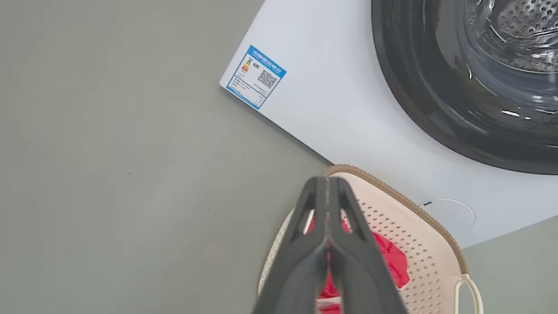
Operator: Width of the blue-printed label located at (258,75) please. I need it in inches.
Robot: 2.8
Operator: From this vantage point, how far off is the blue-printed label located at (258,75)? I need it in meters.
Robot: 0.602
